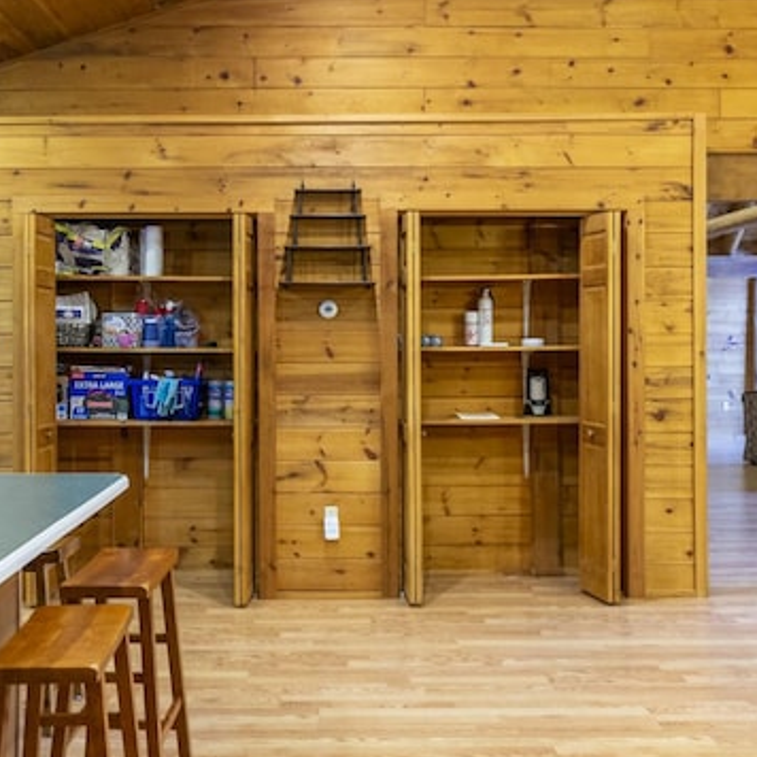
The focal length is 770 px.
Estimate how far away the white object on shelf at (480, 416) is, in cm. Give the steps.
Edge pixels: (455, 416), (499, 416)
Real size ≈ 25.0 cm
Apparent size = 499 - 455 = 44 px
Distance from the camera = focal length · real size / apparent size = 770 · 25.0 / 44 = 437.5 cm
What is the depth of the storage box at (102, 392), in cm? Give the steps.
Edge pixels: (66, 395), (130, 395)
Real size ≈ 35.3 cm
Apparent size = 130 - 66 = 64 px
Distance from the camera = focal length · real size / apparent size = 770 · 35.3 / 64 = 424.7 cm
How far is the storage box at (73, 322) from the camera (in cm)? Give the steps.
Edge pixels: (76, 293), (76, 347)
Real size ≈ 30.0 cm
Apparent size = 347 - 293 = 54 px
Distance from the camera = focal length · real size / apparent size = 770 · 30.0 / 54 = 427.8 cm
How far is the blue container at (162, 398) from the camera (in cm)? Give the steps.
Edge pixels: (129, 398), (203, 398)
Real size ≈ 40.7 cm
Apparent size = 203 - 129 = 74 px
Distance from the camera = focal length · real size / apparent size = 770 · 40.7 / 74 = 423.5 cm
